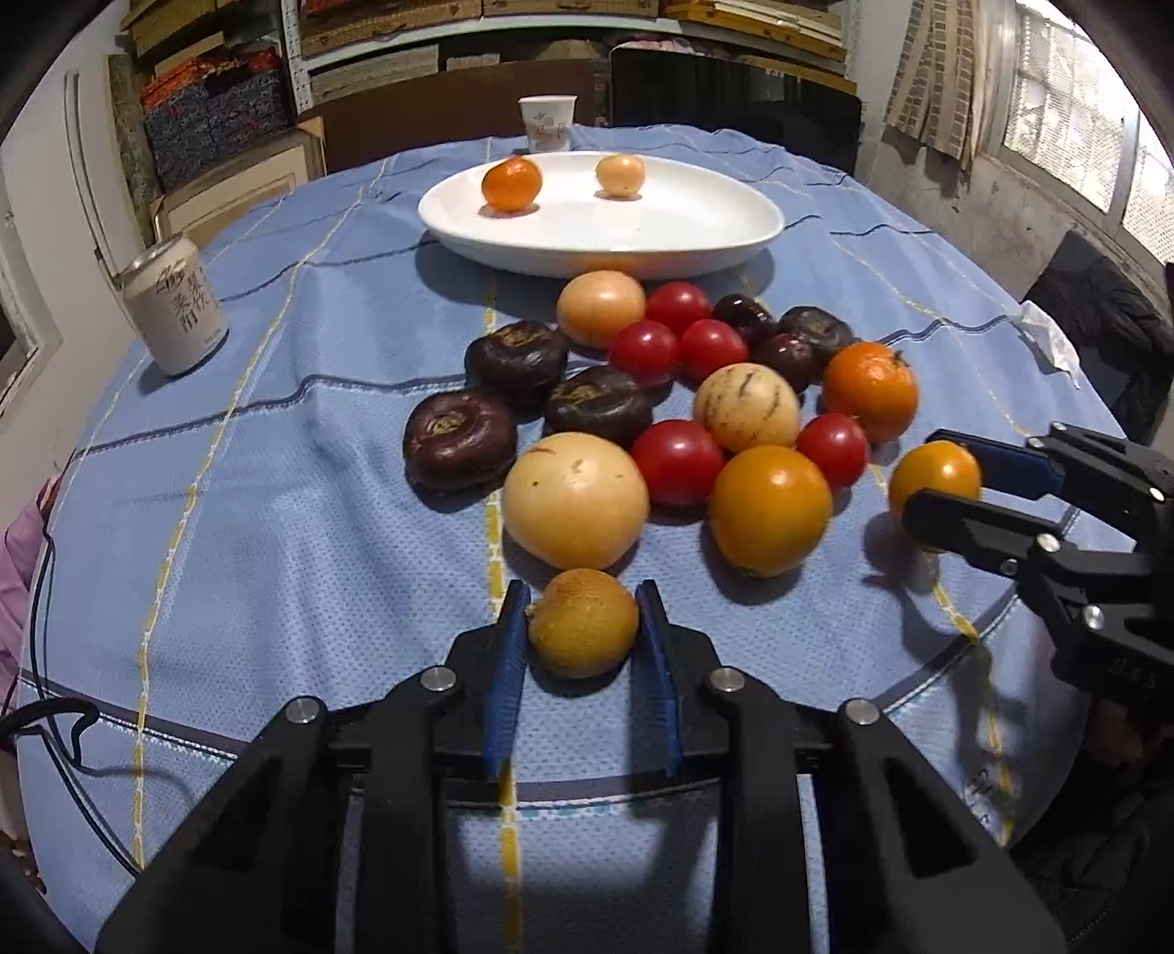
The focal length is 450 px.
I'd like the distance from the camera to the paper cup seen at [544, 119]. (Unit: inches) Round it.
17 in.
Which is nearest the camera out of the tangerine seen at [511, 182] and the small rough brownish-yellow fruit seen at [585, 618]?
It looks like the small rough brownish-yellow fruit is nearer.
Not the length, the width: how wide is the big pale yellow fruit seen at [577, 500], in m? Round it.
The big pale yellow fruit seen at [577, 500]: about 0.04 m.
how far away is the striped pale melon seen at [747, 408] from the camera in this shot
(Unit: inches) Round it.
It's roughly 5 in from the lens.
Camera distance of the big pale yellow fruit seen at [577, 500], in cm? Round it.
Around 12 cm.
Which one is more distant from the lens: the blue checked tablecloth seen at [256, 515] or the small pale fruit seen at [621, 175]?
I'd go with the small pale fruit.
